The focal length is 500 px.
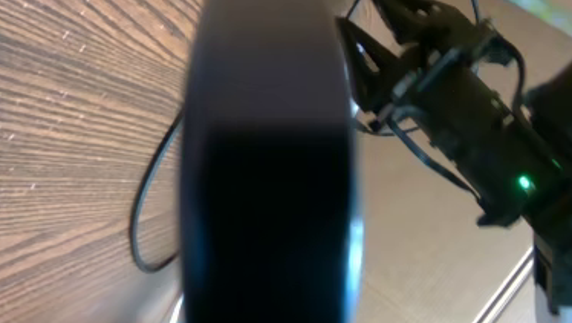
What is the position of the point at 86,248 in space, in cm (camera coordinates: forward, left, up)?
(30.5, 12.5, -5.4)

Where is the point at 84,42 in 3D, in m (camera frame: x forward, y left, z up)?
(0.187, 0.078, 0.046)

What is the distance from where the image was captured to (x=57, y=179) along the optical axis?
229 millimetres

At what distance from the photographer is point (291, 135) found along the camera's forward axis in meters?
0.046

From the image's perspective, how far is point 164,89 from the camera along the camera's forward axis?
0.268 metres

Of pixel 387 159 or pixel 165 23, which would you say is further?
pixel 387 159

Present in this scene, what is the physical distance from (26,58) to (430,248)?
91.5cm

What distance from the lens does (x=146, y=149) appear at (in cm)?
29.3

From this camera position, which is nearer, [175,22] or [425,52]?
[175,22]

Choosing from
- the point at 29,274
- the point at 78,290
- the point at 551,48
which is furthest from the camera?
the point at 551,48

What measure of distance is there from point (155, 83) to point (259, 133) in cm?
22.2

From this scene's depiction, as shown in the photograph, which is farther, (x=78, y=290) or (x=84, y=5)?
(x=78, y=290)

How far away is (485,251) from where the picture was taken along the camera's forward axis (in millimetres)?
963

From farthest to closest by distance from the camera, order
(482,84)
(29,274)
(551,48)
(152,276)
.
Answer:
(551,48), (152,276), (482,84), (29,274)

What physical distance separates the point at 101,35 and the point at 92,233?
150 mm

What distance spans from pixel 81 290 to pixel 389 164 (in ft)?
2.413

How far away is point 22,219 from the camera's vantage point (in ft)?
0.735

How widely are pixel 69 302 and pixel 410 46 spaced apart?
308 mm

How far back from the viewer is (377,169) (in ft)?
3.256

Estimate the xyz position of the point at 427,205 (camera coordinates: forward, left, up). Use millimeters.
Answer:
(978, -272, -85)

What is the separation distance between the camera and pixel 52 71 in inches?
7.14

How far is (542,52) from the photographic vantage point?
946mm

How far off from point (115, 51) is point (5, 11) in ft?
0.206
